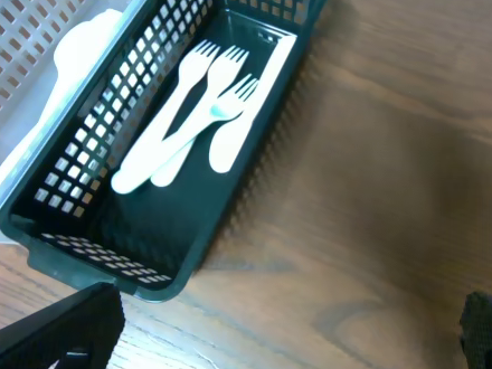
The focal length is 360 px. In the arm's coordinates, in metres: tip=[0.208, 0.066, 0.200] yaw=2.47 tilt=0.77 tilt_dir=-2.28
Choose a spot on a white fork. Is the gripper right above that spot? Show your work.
White fork: pixel (196, 62)
Spot straight below the gripper: (279, 312)
Error right in the image ≈ -0.084 m
Error up in the image ≈ 0.226 m
Image right, in the arm's axes = (cos(yaw), sin(yaw)) = (cos(2.47), sin(2.47)) = (-0.783, 0.622)
Image up, in the arm's axes = (-sin(yaw), cos(yaw)) = (-0.622, -0.783)
Move = error right * image right + error up * image up = -0.084 * (-0.783, 0.622) + 0.226 * (-0.622, -0.783) = (-0.075, -0.229) m
Goal = tip + move = (0.208, 0.066) + (-0.075, -0.229) = (0.133, -0.163) m
Length of the move = sqrt((-0.075)^2 + (-0.229)^2) = 0.241 m
Lined up (within 0.02 m)? 0.241 >= 0.02, so no
